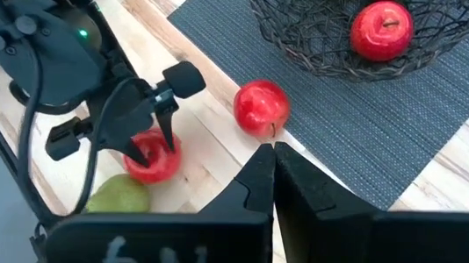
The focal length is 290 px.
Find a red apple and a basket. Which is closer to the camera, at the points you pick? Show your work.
Red apple: pixel (381, 35), depth ≈ 38.7 cm
Basket: pixel (306, 17), depth ≈ 49.6 cm
Comparison: 38.7 < 49.6
Closer: red apple
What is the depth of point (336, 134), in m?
0.434
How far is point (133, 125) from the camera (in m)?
0.284
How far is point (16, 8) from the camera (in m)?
0.207
